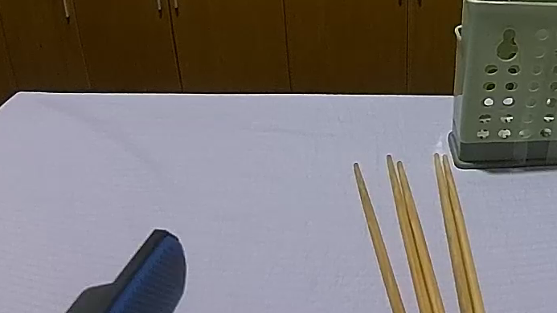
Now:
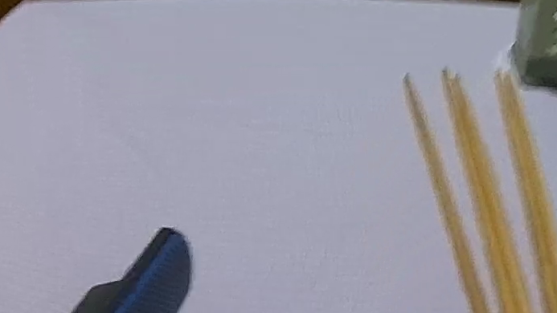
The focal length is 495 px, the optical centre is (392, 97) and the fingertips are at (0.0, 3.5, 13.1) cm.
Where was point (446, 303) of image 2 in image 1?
out of view
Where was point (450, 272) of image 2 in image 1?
out of view
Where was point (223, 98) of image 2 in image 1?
[200, 185]
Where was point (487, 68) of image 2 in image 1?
[428, 152]
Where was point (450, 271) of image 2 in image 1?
out of view
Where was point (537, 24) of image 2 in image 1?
[465, 113]
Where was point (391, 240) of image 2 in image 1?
[340, 296]
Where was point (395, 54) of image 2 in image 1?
[347, 143]
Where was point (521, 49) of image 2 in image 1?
[455, 135]
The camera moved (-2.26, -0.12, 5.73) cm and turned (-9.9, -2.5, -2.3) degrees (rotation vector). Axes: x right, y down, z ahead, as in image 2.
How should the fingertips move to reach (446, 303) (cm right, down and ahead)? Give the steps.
In image 1: out of view, so can't triangulate
Estimated depth ≈ 20.6 cm
Right of the camera ≈ 2.4 cm
Down from the camera ≈ 9.2 cm
Offset = (right, down, depth) - fingertips = (2.4, 9.2, 20.6) - (0.0, 3.5, 13.1) = (2.4, 5.7, 7.5) cm
Is that point where the fingertips would close? no
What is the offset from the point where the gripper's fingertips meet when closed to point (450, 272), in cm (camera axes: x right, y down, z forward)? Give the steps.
In image 1: out of view, so can't triangulate
Estimated depth ≈ 22.0 cm
Right of the camera ≈ 2.7 cm
Down from the camera ≈ 8.2 cm
Offset = (right, down, depth) - fingertips = (2.7, 8.2, 22.0) - (0.0, 3.5, 13.1) = (2.7, 4.7, 8.9) cm
Is that point where the fingertips would close? no
